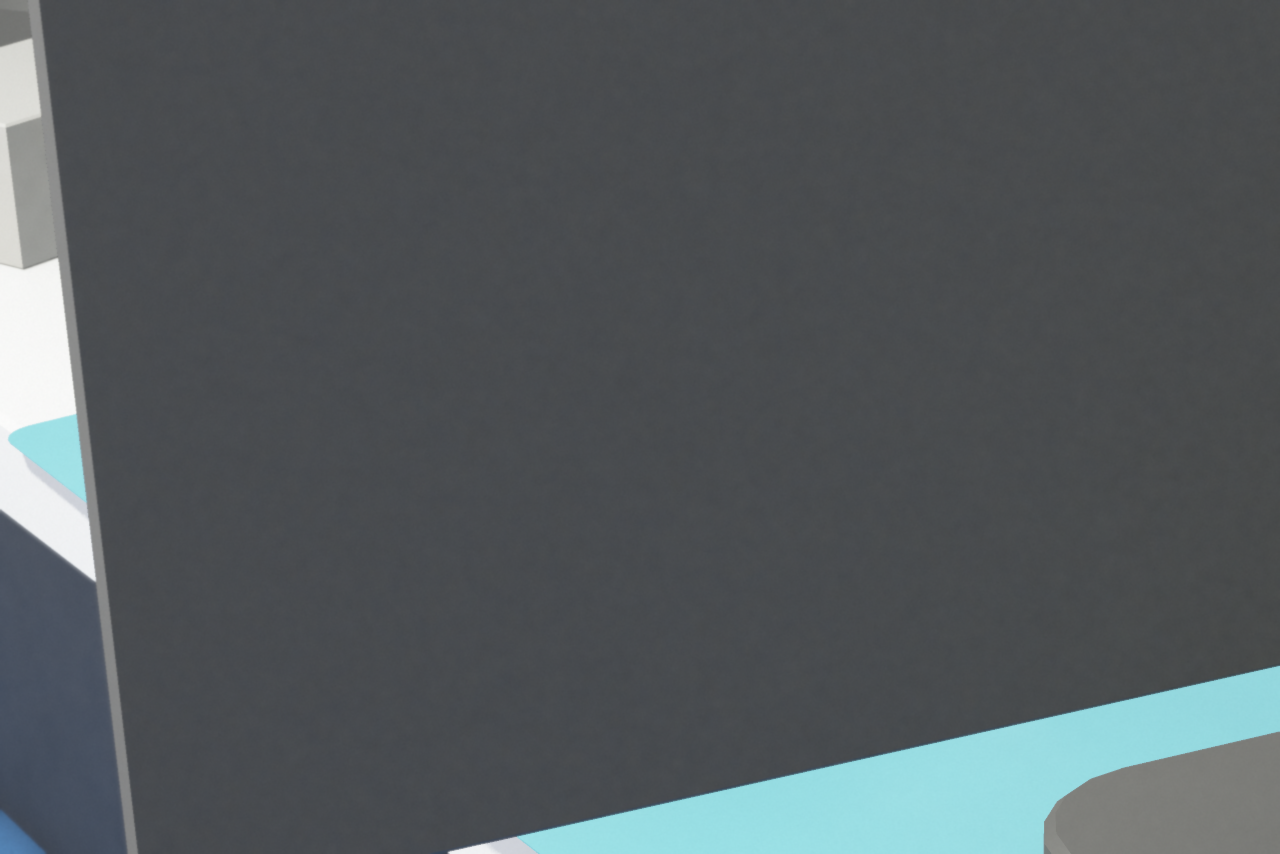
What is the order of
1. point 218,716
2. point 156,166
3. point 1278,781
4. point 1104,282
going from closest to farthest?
1. point 156,166
2. point 218,716
3. point 1104,282
4. point 1278,781

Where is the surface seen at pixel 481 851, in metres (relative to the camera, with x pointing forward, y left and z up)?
(0.603, 0.031, -0.083)

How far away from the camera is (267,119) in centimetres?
36.6

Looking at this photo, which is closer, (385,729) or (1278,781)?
(385,729)

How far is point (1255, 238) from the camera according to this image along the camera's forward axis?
42.3 cm

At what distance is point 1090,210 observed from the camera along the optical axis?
412 millimetres

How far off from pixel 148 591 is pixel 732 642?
8.1cm

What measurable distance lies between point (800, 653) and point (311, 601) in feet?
0.232

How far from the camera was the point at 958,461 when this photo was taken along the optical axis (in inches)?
16.45

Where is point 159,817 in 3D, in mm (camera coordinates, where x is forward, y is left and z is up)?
(391, 61, -50)

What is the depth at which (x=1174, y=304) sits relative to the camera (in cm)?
42.2

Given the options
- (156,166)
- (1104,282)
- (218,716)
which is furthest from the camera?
(1104,282)

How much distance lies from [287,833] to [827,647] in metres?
0.078

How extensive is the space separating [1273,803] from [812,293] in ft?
0.615

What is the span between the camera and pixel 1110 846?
531 mm

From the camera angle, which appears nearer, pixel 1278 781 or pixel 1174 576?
pixel 1174 576

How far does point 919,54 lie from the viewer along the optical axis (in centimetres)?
39.5

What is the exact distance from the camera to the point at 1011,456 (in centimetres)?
42.1

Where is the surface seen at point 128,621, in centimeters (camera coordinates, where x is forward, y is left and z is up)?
(38.1, 6.4, -2.4)

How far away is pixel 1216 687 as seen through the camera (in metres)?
0.607

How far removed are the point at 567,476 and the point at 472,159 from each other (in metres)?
0.045

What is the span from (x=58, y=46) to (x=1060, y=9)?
5.16 inches
